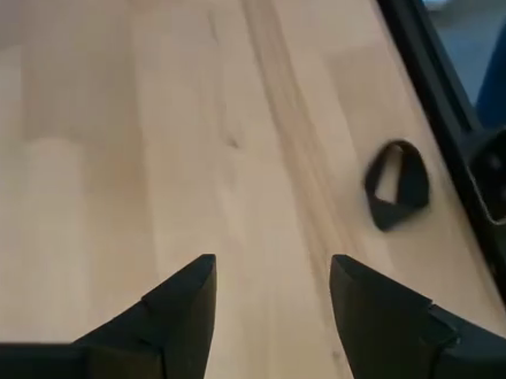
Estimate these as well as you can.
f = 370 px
the black clip @ x=398, y=185 span across	3.6 centimetres
the black clip @ x=398, y=185 depth (from camera)	22.6 centimetres
